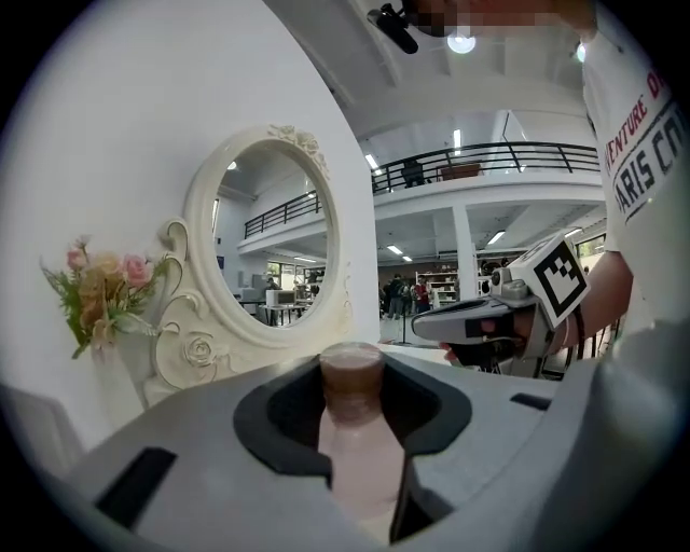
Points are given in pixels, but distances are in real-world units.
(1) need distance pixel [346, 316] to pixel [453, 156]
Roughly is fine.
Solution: 3.8 m
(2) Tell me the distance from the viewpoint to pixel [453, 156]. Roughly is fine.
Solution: 2.5 m
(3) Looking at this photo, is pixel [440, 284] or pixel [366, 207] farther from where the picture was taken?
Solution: Pixel [440, 284]
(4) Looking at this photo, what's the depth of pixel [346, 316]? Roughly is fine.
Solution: 0.7 m
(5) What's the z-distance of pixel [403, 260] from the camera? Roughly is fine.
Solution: 5.3 m
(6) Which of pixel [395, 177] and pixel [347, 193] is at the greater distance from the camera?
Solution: Pixel [395, 177]
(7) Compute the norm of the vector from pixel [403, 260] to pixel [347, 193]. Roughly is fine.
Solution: 4.9 m
